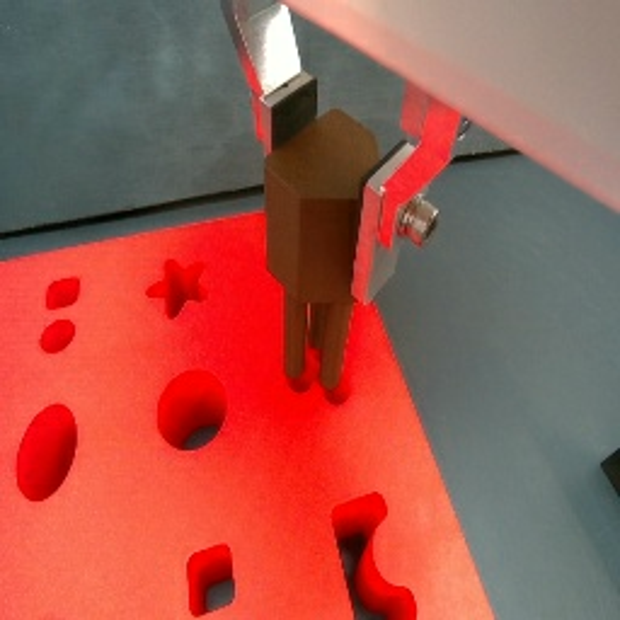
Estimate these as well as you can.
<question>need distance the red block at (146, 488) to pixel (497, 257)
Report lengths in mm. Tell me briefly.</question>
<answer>roughly 306 mm</answer>
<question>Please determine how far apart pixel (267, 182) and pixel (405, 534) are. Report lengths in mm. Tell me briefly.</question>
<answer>About 129 mm, straight-line.</answer>
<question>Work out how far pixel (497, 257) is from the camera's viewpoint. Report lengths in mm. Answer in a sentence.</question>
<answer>It's about 331 mm away.</answer>
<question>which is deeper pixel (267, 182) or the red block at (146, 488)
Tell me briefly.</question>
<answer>The red block at (146, 488), by depth.</answer>
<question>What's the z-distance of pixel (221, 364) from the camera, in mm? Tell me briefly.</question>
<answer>Roughly 207 mm.</answer>
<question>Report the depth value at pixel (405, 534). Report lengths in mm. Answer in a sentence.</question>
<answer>Its depth is about 169 mm.</answer>
